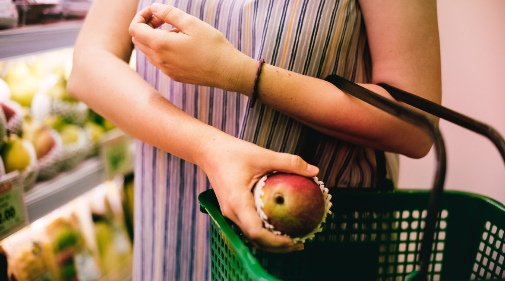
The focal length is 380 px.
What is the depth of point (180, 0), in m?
0.494
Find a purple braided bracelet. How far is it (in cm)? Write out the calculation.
Pixel: (255, 84)
Endpoints: (251, 107), (261, 59)
Size in the image = √((261 − 251)² + (107 − 59)²) = 49 px
Real size ≈ 5.6 cm
Depth = focal length × real size ÷ size in the image = 380 × 5.6 ÷ 49 = 43.4 cm
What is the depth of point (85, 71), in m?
0.484
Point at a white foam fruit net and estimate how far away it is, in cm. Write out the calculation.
Pixel: (271, 227)
Endpoints: (255, 202), (330, 212)
Size in the image = √((330 − 255)² + (212 − 202)²) = 76 px
Real size ≈ 7.4 cm
Depth = focal length × real size ÷ size in the image = 380 × 7.4 ÷ 76 = 37.0 cm
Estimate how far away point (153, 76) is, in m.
0.541
